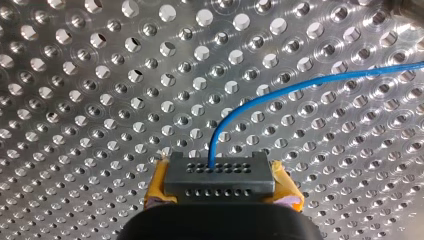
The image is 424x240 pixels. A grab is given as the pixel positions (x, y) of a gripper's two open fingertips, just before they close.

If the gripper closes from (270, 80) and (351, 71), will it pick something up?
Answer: No

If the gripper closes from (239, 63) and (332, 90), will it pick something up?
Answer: No

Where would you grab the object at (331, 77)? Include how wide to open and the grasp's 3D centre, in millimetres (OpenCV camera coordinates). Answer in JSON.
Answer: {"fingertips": [[305, 99], [306, 49]], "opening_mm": 31, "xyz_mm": [53, -30, 172]}

